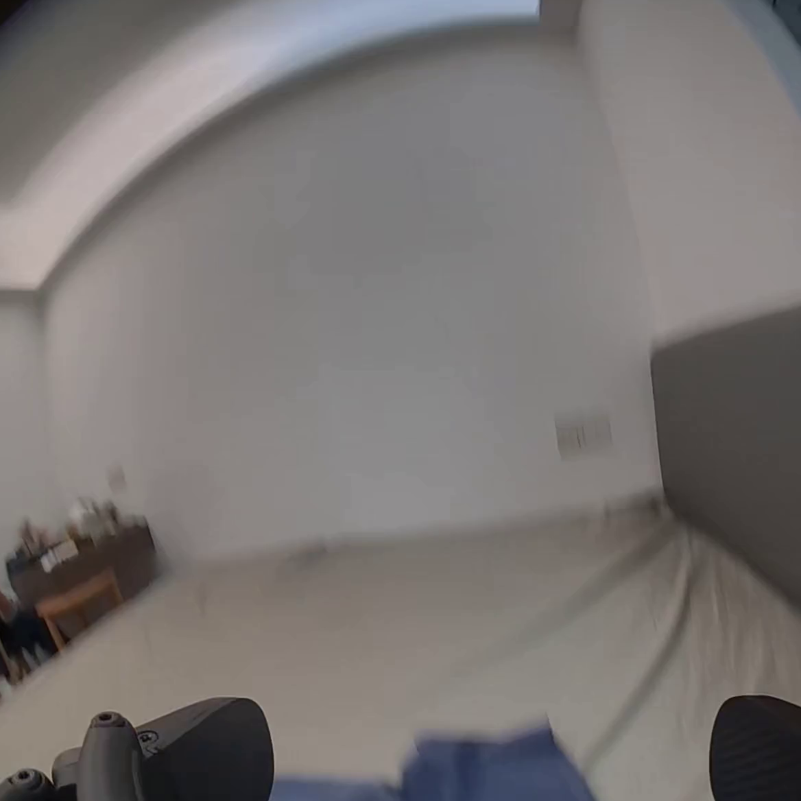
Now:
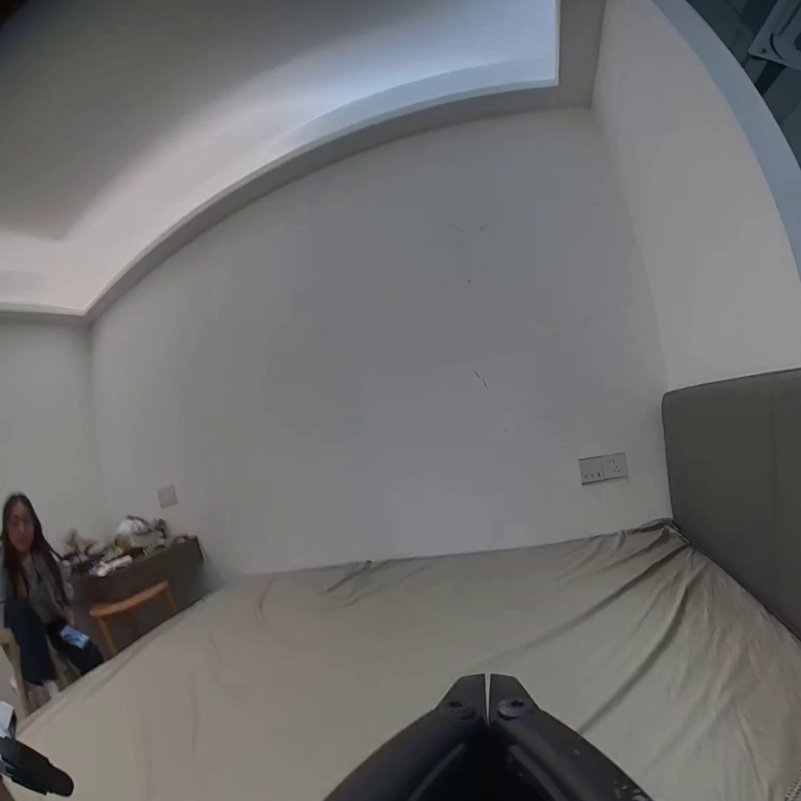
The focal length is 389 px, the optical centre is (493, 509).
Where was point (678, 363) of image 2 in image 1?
[671, 315]
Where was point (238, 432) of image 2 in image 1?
[182, 405]
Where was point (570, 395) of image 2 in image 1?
[547, 350]
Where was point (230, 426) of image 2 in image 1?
[174, 398]
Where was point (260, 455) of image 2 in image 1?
[205, 428]
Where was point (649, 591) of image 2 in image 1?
[644, 583]
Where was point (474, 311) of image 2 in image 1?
[438, 258]
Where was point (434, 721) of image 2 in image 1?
on the gripper
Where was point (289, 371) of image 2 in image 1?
[234, 334]
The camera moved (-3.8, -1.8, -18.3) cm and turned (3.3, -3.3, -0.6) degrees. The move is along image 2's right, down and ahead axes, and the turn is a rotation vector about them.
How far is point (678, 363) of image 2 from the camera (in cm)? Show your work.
Same point in image 1: (671, 315)
Lens distortion: too large to triangulate
Estimated depth ≈ 117.0 cm
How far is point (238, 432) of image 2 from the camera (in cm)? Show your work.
Same point in image 1: (182, 405)
Lens distortion: too large to triangulate
Estimated depth ≈ 151.9 cm
